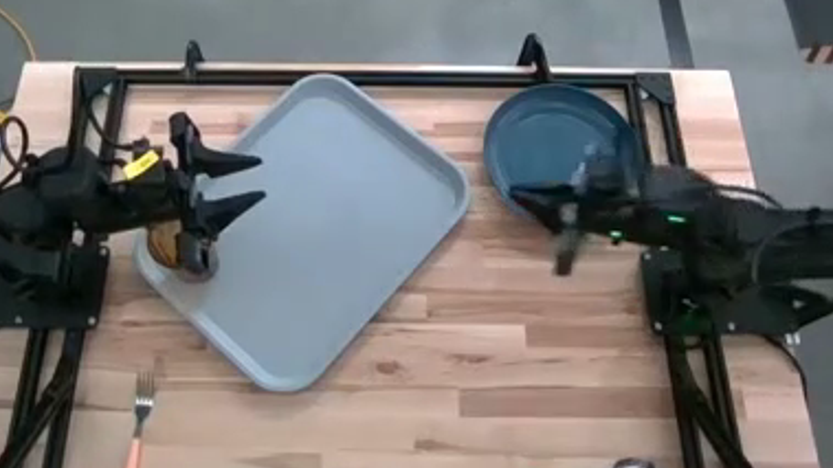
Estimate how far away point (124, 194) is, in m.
0.76
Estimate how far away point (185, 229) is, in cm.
73.1
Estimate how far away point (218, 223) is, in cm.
77.6
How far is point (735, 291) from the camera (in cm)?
90.5
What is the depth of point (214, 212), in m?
0.75
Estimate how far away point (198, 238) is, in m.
0.76
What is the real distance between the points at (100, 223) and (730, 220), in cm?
70.8
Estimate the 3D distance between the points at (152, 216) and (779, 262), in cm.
75.5
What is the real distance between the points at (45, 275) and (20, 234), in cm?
15.1
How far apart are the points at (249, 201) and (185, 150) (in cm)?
10.4
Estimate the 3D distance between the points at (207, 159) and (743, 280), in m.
0.68
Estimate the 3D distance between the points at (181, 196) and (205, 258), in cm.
7.3
